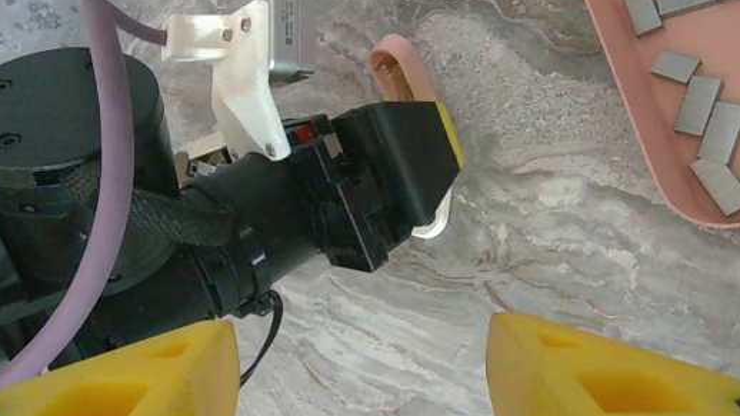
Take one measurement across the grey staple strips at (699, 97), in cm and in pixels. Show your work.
Physical size ≈ 2.6 cm
Opposite edges: (688, 133), (707, 77)
Apparent size = √((707 − 688)² + (133 − 77)²) = 59 px
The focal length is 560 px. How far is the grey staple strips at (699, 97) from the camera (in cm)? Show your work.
Depth = focal length × physical size ÷ apparent size = 560 × 2.6 ÷ 59 = 24.7 cm
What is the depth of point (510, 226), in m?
0.292
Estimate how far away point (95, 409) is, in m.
0.072
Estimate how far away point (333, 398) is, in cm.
33.1
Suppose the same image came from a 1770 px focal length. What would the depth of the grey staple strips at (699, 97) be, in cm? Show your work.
Depth = focal length × physical size ÷ apparent size = 1770 × 2.6 ÷ 59 = 78.0 cm
